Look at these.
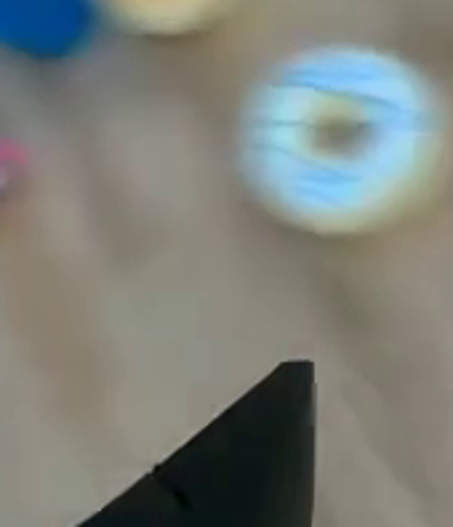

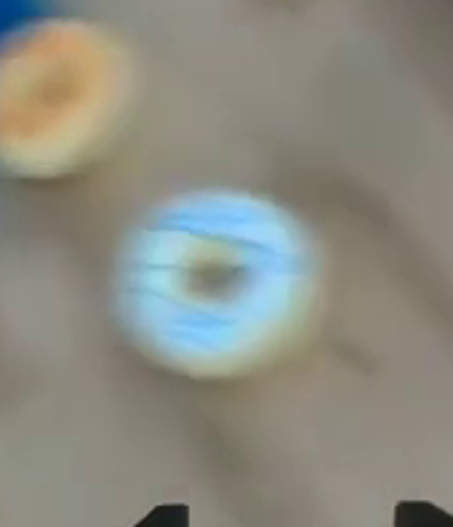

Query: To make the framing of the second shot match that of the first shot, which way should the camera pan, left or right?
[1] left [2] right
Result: 1
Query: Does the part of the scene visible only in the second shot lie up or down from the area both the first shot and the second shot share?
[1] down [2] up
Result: 2
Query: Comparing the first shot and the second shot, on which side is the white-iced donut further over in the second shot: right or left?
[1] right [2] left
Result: 2
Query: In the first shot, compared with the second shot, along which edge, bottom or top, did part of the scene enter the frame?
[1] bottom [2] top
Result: 1
